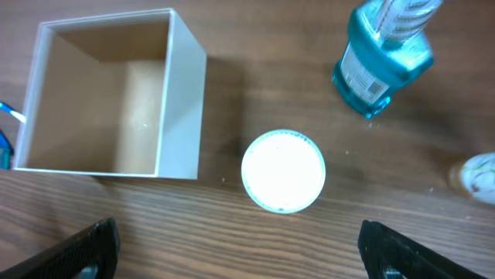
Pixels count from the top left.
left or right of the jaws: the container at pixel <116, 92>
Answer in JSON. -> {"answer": "left"}
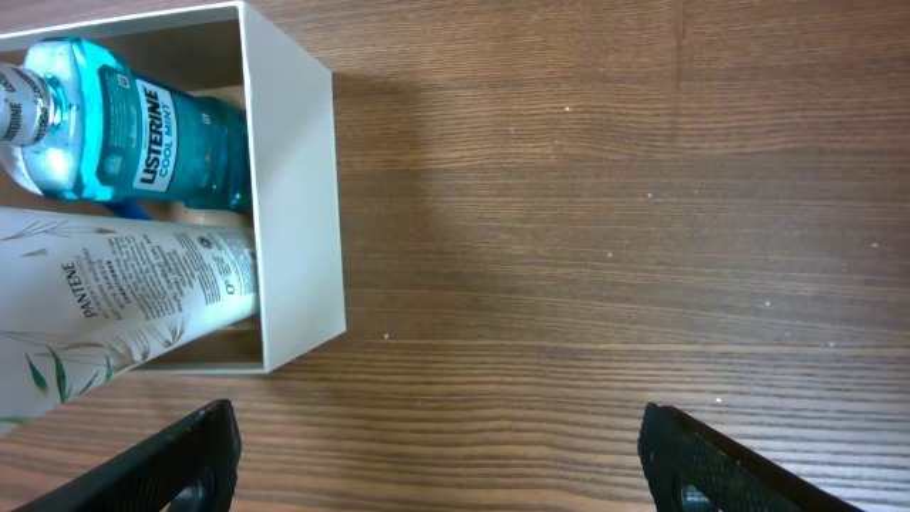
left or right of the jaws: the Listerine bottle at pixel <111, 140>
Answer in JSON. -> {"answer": "left"}
